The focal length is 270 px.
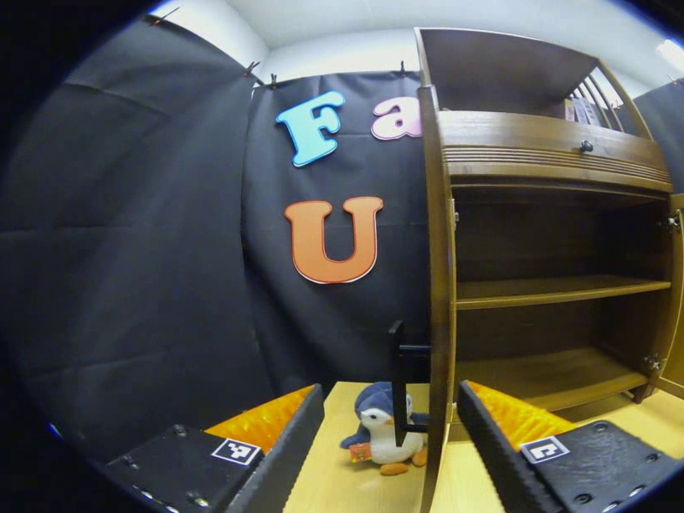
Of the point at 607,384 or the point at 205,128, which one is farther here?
the point at 205,128

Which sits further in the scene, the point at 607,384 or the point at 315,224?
the point at 315,224

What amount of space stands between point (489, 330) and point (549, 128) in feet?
1.92

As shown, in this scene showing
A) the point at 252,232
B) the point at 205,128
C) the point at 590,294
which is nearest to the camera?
the point at 590,294

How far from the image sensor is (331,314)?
2.675ft

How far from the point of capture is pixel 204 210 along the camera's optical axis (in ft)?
2.07

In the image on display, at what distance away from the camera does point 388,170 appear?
2.577ft

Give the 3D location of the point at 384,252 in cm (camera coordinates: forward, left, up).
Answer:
(78.3, -12.5, 1.4)

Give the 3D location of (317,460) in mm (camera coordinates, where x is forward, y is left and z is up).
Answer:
(383, 78, -451)

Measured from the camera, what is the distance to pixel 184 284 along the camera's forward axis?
0.56 metres

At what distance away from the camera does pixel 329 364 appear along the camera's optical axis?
0.82 m

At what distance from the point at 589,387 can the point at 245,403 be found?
0.89 metres

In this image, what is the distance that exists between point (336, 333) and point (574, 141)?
0.84 metres

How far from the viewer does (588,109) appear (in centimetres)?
40.1

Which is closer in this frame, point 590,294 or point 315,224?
point 590,294

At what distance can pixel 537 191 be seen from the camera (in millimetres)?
352

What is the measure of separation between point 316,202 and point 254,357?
1.848 ft

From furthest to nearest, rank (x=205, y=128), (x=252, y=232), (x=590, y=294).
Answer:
(x=252, y=232) → (x=205, y=128) → (x=590, y=294)

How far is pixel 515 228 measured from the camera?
593mm

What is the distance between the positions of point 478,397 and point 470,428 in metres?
0.02

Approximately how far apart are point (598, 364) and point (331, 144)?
42.86 inches

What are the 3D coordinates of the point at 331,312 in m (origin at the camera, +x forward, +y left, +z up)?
(0.816, 0.038, -0.196)

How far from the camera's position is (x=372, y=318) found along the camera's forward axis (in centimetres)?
79.4
